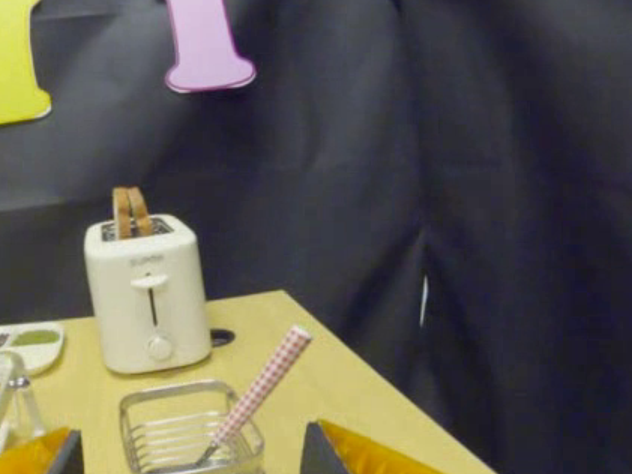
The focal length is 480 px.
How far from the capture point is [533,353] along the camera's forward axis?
2.399 ft

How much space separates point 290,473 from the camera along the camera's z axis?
31.0 centimetres

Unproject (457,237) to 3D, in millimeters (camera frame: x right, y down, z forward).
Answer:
(282, 1, 931)

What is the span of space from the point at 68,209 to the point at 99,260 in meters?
0.367

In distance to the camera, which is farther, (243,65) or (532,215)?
(243,65)

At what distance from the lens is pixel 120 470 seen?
0.302 m

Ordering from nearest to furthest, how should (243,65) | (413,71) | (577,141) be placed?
(577,141) < (243,65) < (413,71)

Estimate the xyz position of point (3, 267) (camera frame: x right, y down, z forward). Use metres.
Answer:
(-0.528, 0.061, 0.703)

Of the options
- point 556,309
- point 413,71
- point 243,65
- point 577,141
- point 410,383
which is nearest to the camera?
point 577,141

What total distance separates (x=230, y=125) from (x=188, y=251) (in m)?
0.442

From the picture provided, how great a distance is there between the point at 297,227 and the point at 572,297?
528mm

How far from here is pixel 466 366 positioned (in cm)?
92.7

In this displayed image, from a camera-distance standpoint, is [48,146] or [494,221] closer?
[48,146]

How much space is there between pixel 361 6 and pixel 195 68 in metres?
0.404

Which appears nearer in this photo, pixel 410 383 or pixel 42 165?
pixel 42 165

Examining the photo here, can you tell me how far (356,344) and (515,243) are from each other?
1.422 feet

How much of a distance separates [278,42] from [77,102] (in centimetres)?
40.6

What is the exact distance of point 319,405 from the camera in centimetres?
41.0

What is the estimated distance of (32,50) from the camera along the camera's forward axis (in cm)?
68.4

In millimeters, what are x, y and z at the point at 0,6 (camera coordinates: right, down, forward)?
(-535, -497, 643)

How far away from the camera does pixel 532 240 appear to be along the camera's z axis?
727 millimetres

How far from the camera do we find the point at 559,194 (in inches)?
25.70

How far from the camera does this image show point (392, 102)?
97.4cm
